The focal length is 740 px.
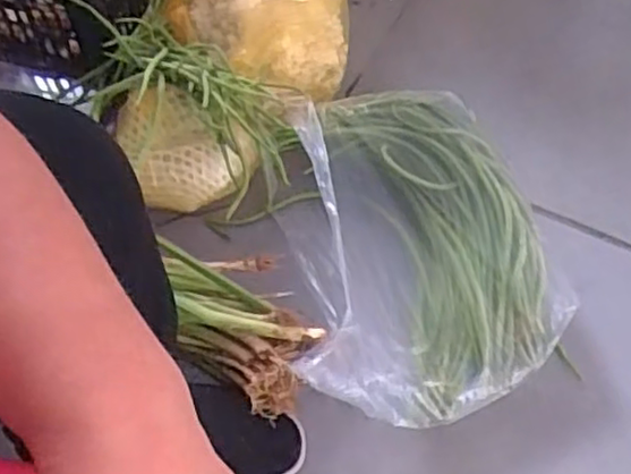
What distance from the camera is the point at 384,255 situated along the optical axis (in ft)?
2.759

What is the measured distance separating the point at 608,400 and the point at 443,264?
225 mm

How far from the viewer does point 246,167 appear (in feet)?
2.738

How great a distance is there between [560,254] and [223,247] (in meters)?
0.402

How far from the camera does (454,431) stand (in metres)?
0.789

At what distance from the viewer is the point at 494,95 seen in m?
1.022

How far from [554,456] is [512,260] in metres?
0.207

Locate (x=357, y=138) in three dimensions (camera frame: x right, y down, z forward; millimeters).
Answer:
(48, -113, 847)

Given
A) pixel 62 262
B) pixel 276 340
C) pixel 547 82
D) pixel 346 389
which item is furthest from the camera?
pixel 547 82

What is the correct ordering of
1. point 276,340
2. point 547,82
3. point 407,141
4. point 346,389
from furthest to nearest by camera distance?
point 547,82, point 407,141, point 276,340, point 346,389

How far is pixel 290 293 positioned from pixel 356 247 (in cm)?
10.3

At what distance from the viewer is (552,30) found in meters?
1.127

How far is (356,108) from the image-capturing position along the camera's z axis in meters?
0.859

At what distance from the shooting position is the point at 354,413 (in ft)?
2.609

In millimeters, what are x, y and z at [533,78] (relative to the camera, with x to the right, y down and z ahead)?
(318, -231, 1068)

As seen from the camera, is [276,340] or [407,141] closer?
[276,340]

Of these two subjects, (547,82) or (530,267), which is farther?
(547,82)

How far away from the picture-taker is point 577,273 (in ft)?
2.772

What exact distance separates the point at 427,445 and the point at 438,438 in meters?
0.014

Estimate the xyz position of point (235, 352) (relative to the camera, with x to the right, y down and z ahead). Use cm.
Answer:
(-8.3, 11.8, 77.4)

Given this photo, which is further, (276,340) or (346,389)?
(276,340)

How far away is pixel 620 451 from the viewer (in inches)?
30.50

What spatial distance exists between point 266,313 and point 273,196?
16.3cm
